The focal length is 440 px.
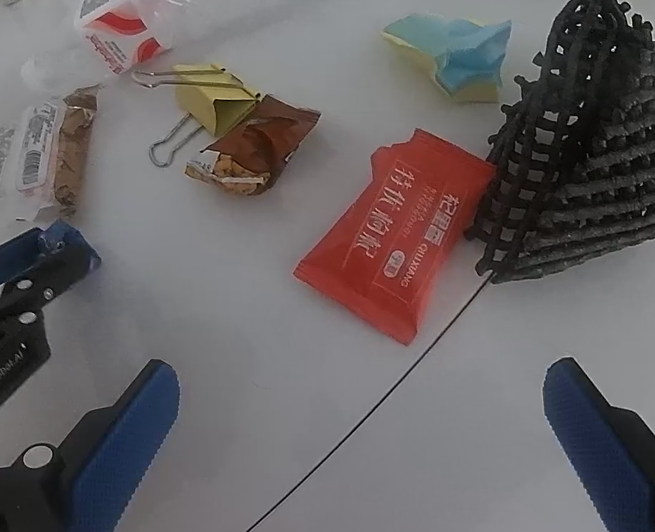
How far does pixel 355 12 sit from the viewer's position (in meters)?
0.239

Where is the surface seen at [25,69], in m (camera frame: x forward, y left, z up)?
(0.250, 0.233, 0.142)

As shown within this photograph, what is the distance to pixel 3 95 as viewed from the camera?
0.325m

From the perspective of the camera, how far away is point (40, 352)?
0.148 metres

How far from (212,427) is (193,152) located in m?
0.145

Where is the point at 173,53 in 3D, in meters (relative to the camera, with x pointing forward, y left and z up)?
(0.266, 0.110, 0.145)

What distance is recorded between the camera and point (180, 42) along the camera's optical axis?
261 mm

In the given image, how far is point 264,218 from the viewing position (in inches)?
8.18

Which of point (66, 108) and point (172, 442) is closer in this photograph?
point (172, 442)

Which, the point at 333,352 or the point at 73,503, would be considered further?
the point at 333,352

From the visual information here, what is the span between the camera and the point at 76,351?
0.212m

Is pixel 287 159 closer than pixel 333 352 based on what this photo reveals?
No

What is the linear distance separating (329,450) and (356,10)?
24.5 cm

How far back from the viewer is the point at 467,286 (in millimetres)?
175

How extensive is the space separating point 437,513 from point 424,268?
100mm

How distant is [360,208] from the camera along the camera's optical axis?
0.566 ft

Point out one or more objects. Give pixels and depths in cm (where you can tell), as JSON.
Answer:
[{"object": "red packet", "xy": [396, 227], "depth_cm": 16.7}, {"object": "black mesh bag", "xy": [597, 140]}]

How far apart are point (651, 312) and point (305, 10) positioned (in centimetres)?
26.2
